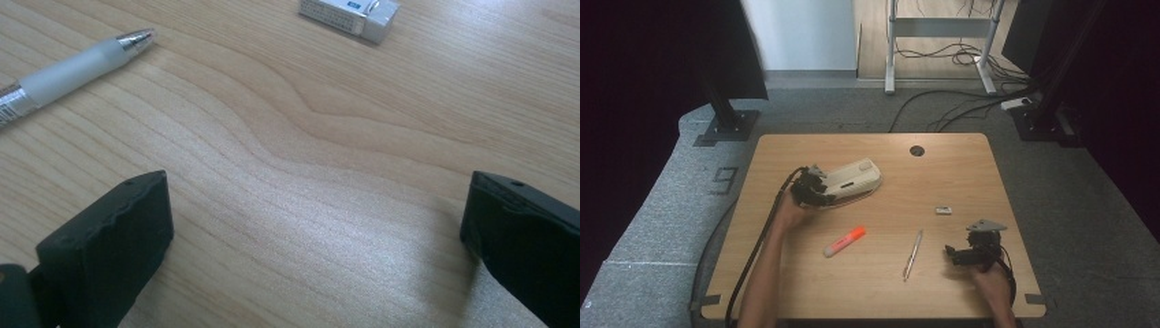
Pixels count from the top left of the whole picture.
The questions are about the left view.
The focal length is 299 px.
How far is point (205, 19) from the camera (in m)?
0.14
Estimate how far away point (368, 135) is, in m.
0.11
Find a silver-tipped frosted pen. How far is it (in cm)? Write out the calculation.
Location: (64, 67)
Edges: (67, 59), (80, 86)
Size in pixels = sqrt((80 - 67)**2 + (86 - 59)**2) = 30 px
True size ~ 1.2 cm
Depth = focal length * true size / size in pixels = 299 * 1.2 / 30 = 12.0 cm
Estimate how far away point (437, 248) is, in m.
0.10
